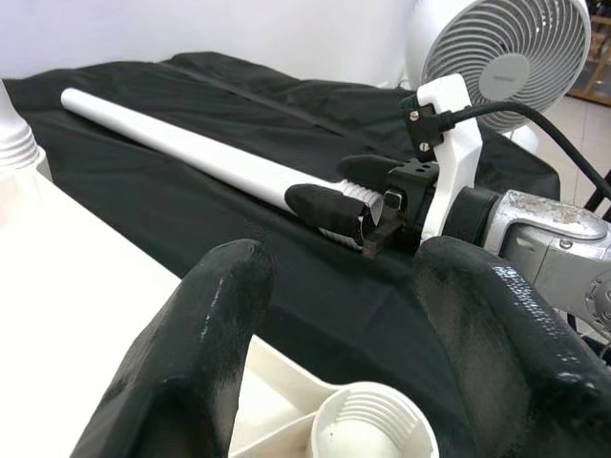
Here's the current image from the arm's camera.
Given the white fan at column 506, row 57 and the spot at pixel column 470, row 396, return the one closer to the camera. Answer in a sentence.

Pretty sure it's the spot at pixel column 470, row 396.

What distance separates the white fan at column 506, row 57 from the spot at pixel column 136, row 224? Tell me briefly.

~22in

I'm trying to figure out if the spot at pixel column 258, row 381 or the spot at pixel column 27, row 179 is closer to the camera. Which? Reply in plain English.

The spot at pixel column 258, row 381, by the look of it.

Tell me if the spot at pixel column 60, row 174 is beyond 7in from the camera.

Yep.

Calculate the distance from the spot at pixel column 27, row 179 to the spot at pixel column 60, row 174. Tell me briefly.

Around 3in.

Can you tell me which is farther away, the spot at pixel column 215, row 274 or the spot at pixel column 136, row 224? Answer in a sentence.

It's the spot at pixel column 136, row 224.

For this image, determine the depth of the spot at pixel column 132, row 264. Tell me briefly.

10in or so.

